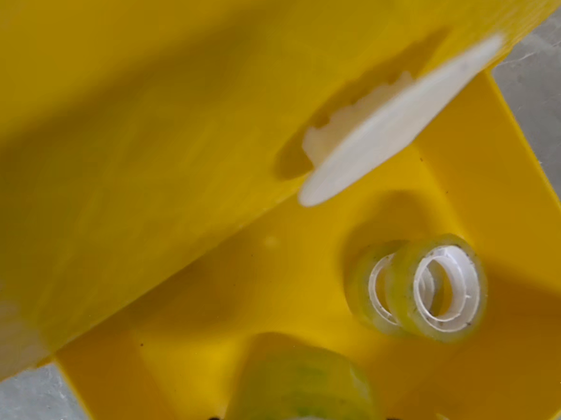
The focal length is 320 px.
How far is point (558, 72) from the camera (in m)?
0.32
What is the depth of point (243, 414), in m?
0.07
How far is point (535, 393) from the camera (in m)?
0.13
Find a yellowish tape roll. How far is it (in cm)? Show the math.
Pixel: (425, 315)
Opposite edges: (425, 240), (447, 341)
Size in the image = sqrt((447 - 425)**2 + (341 - 240)**2) = 103 px
True size ~ 4.6 cm
Distance = focal length * true size / size in the image = 320 * 4.6 / 103 = 14.3 cm
